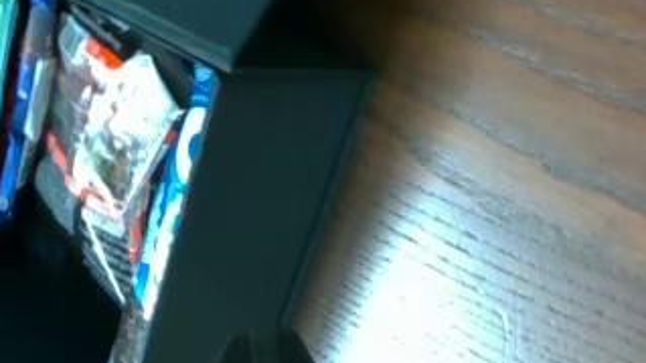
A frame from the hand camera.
**Is the surface at 519,207 nearer the camera than the surface at 329,266, or is it the reverse?**
The surface at 519,207

**Tell me the distance from the viewpoint to the surface at 525,335. Report lengths in cm.**
21.9 cm

**Compared with the surface at 404,319, is the surface at 197,299 farther from the camera?**
No

